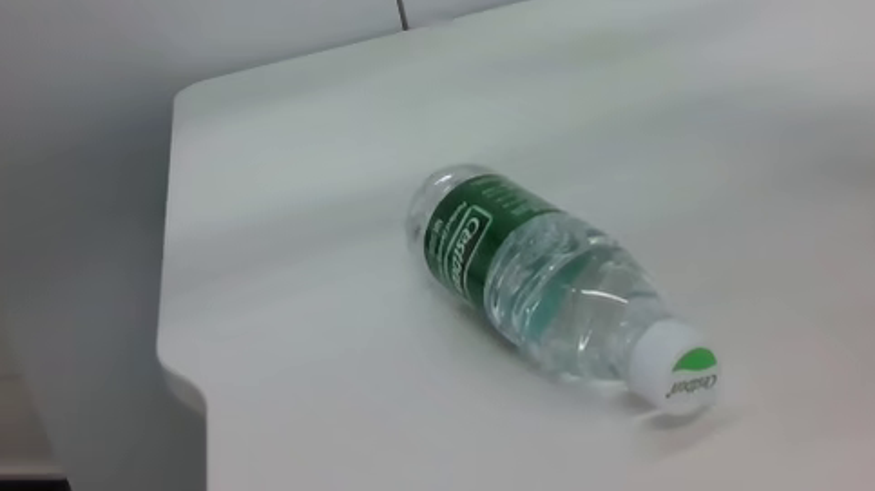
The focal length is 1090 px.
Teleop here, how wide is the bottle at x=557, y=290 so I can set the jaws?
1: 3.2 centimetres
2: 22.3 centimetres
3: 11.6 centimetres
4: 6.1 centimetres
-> 4
